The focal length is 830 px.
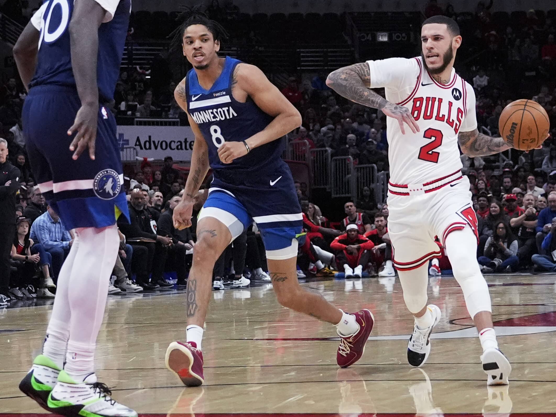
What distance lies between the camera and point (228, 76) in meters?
5.07

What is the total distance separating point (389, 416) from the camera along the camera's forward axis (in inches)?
134

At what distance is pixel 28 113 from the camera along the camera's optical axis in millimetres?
3558

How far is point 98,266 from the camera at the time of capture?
3540 millimetres

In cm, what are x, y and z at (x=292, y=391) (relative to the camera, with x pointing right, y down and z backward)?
(7, 90, -408)

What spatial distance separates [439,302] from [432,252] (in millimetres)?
4376

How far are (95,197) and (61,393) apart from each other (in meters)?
0.83

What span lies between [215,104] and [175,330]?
289 cm

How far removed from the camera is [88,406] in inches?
135

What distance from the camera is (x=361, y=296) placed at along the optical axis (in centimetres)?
1094

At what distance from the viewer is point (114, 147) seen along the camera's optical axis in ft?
11.8

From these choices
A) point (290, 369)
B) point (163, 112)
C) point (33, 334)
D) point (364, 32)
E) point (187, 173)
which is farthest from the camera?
point (364, 32)

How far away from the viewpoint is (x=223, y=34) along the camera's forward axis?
17.2 feet

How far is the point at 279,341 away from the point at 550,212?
38.5 feet

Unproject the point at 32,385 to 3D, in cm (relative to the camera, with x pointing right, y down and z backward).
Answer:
(-105, 76, -352)

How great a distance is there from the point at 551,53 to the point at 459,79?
24905 millimetres

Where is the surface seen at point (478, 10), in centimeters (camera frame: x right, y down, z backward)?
(718, -709, -2996)

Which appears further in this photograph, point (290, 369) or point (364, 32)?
point (364, 32)

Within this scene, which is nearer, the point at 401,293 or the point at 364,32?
the point at 401,293

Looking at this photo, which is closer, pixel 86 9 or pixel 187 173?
pixel 86 9

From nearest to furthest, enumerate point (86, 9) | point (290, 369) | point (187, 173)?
point (86, 9)
point (290, 369)
point (187, 173)

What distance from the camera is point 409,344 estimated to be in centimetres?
490

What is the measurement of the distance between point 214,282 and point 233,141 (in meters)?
9.30
